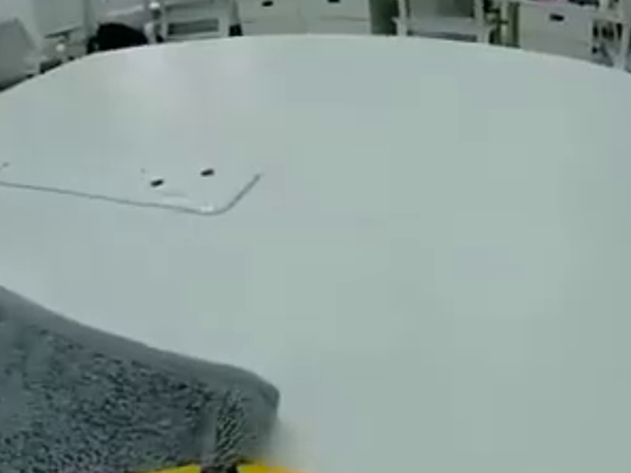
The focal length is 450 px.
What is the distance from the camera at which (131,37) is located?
2.243m

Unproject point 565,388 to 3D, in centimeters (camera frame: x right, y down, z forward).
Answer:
(9.7, 5.3, 14.4)

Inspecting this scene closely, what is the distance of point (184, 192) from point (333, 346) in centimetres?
15.5

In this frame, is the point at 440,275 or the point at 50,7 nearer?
the point at 440,275

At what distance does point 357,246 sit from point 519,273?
0.081m

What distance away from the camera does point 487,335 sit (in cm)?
16.8

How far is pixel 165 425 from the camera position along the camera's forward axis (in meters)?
0.116

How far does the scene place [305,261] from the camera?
21.1 centimetres

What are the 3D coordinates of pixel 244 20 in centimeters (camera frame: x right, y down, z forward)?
(-36.5, -130.7, 248.7)

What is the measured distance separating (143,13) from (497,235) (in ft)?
9.379

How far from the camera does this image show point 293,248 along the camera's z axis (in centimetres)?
22.0

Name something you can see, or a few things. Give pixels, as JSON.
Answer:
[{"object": "flat clear plate", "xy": [122, 186]}]

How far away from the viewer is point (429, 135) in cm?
33.6

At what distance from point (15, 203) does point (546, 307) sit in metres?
0.343

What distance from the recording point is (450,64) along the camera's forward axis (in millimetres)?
541

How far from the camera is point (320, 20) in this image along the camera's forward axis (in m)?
2.324

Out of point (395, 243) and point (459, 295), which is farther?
point (395, 243)

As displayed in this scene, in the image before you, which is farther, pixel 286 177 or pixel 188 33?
pixel 188 33
